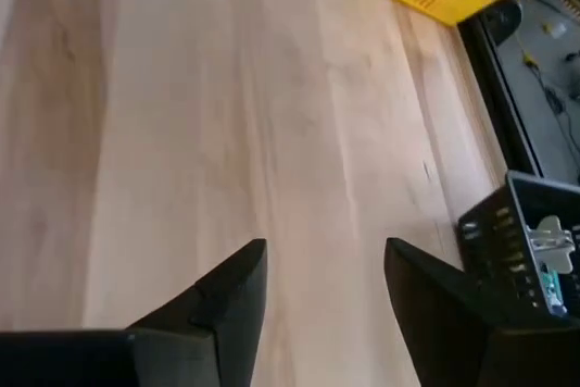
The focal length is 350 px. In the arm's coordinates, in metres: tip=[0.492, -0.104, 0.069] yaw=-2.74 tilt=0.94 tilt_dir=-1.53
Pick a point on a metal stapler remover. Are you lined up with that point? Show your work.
Metal stapler remover: pixel (549, 251)
Spot straight below the gripper: (253, 297)
Offset right in the picture ≈ 0.181 m
Offset up in the picture ≈ 0.037 m
Picture right, in the arm's axes = (cos(yaw), sin(yaw)) = (cos(-2.74), sin(-2.74)) = (-0.920, -0.391)
Picture up, in the arm's axes = (-sin(yaw), cos(yaw)) = (0.391, -0.920)
Move = offset right × picture right + offset up × picture up = 0.181 × (-0.920, -0.391) + 0.037 × (0.391, -0.920) = (-0.152, -0.105) m
Goal = tip + move = (0.492, -0.104) + (-0.152, -0.105) = (0.340, -0.209) m
Distance to move = √((-0.152)² + (-0.105)²) = 0.185 m
Lined up (within 0.02 m)? 0.185 ≥ 0.02, so no
